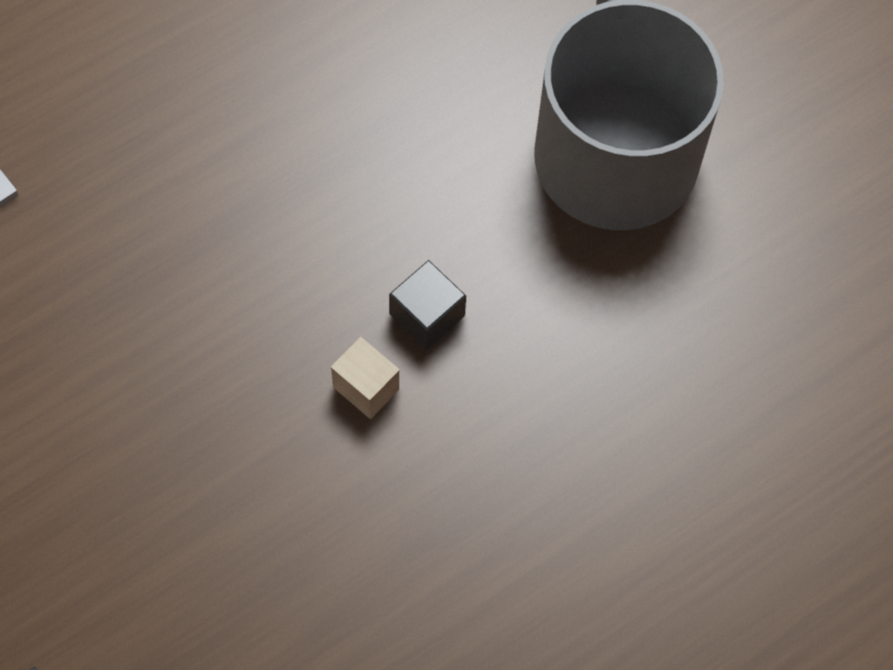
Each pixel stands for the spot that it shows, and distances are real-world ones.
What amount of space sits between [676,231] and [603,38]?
0.11m

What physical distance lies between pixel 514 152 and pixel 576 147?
0.275 feet

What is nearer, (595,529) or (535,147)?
(595,529)

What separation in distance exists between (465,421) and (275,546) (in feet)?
0.37

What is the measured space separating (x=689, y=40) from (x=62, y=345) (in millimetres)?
353

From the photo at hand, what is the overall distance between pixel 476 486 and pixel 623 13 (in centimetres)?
25.0

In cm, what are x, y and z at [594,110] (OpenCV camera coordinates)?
(7.9, -12.0, 104.3)

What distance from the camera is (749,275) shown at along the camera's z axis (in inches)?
39.83

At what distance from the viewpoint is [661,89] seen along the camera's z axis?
3.412ft

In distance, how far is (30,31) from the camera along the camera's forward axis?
41.69 inches

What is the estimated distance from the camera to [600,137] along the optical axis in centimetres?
103.7

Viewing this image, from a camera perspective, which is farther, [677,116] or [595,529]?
[677,116]

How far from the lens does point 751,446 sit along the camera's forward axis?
3.199 ft

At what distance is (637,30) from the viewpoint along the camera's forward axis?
3.277 ft

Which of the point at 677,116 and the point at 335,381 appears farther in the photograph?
the point at 677,116

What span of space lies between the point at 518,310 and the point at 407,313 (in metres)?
0.06

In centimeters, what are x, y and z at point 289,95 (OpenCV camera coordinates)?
(-8.4, -12.9, 104.7)

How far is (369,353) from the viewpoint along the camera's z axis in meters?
0.96

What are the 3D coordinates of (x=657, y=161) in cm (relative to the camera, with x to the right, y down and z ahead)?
(10.3, -8.5, 95.2)

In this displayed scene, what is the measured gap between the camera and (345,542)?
0.95 meters

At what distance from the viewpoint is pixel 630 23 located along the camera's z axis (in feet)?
3.26
